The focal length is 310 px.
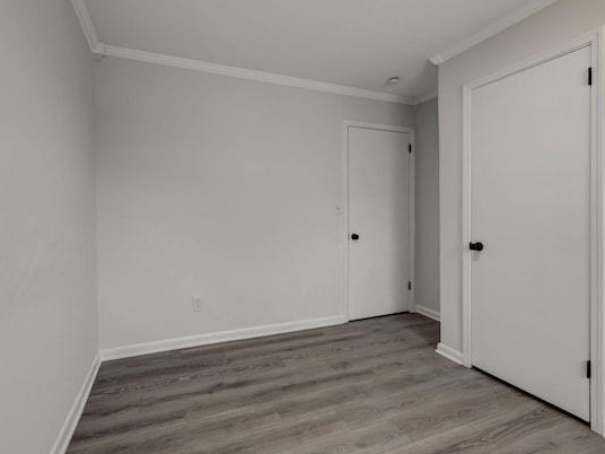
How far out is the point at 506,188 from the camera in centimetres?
215

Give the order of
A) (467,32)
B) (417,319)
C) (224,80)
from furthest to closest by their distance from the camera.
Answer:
(417,319), (224,80), (467,32)

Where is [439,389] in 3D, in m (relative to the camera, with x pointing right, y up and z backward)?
(0.92, -1.09, -2.14)

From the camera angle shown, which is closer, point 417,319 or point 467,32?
point 467,32

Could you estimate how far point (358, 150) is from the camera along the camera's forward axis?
3344 millimetres

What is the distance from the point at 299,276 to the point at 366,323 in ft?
2.99

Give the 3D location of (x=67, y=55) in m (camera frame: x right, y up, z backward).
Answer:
(-1.32, 0.95, -1.69)

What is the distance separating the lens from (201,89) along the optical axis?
105 inches

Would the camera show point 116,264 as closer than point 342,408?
No

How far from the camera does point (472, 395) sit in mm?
2077

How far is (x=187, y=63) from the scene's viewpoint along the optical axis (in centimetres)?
260

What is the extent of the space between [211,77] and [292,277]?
1973 millimetres

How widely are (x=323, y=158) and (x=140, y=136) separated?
1.67 meters

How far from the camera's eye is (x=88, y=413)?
1795 millimetres

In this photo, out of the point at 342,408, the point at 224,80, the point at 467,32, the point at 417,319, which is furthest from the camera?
the point at 417,319

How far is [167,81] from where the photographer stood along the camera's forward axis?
8.41 feet

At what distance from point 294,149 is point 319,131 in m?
0.35

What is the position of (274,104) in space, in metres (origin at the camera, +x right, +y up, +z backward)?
(-0.27, 1.16, -2.94)

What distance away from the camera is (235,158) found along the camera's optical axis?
2.81 metres

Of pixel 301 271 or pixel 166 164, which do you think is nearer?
pixel 166 164

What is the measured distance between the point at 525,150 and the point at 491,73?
608mm

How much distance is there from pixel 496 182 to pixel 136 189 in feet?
8.86

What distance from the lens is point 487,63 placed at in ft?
7.41
